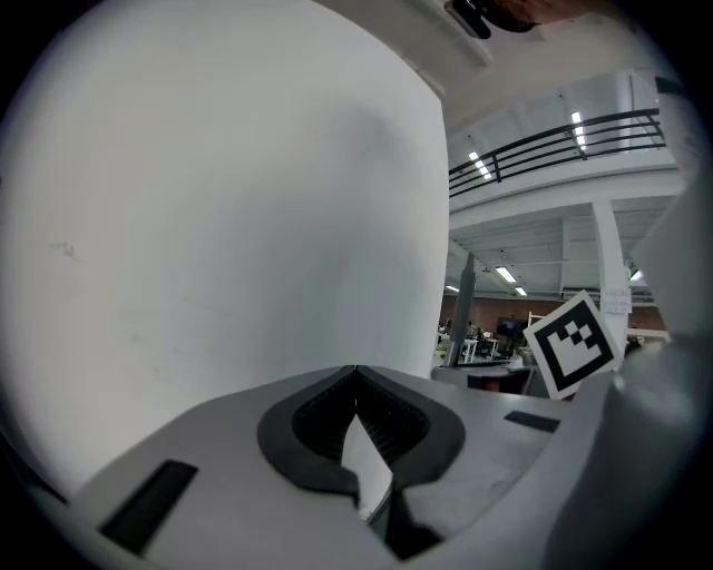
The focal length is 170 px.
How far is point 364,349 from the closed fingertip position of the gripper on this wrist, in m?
0.20

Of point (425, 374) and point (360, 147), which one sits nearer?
point (360, 147)

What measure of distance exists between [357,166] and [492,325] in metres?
7.48

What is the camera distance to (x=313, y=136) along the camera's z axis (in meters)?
0.24

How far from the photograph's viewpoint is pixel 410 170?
35.6cm

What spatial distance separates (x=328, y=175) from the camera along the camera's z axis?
0.26 metres

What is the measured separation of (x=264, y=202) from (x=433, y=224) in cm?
38.2

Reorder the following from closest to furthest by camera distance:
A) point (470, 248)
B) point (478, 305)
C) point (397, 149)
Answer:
point (397, 149) → point (470, 248) → point (478, 305)

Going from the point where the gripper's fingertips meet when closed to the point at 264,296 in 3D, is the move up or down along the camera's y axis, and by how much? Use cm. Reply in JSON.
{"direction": "up", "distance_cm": 3.6}

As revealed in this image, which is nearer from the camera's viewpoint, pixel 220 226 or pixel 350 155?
pixel 220 226

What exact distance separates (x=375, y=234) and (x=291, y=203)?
15.8 centimetres

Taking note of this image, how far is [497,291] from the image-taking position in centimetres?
522.1

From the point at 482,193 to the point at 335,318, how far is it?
9.259 ft

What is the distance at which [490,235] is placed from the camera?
2522 mm

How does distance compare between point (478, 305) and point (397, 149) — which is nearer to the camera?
point (397, 149)

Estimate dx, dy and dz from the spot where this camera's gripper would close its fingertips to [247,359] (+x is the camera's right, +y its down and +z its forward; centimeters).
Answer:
(-15.8, 5.3, 9.5)

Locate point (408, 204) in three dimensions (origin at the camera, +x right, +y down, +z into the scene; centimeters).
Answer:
(12.4, -18.2, 34.9)

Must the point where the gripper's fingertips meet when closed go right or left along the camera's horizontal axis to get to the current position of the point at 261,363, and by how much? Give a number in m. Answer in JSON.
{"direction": "left", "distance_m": 0.142}

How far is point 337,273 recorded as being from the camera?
271 mm

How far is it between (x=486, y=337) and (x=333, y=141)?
24.769 feet

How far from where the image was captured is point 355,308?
0.29 m

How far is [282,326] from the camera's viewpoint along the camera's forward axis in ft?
0.76

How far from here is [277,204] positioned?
22.3cm

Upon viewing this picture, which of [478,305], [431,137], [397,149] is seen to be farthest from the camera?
[478,305]

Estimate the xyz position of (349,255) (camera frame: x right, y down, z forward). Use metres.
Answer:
(-0.007, -0.049, 0.281)

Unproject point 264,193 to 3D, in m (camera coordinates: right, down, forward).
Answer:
(-0.130, -0.135, 0.212)

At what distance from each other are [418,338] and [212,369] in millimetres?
397
